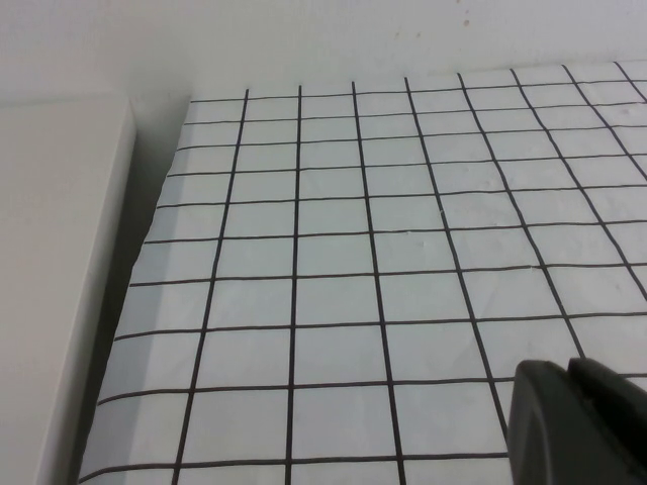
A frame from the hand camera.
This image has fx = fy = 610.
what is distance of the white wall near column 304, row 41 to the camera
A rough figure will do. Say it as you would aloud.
Fifty-four centimetres
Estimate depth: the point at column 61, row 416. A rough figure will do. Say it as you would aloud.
Thirty-one centimetres
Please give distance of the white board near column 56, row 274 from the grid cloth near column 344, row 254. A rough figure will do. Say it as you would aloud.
Eighteen centimetres
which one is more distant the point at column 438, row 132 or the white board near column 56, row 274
The point at column 438, row 132
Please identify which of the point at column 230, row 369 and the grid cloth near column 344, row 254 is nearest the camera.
The point at column 230, row 369
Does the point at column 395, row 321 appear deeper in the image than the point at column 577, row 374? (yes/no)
Yes
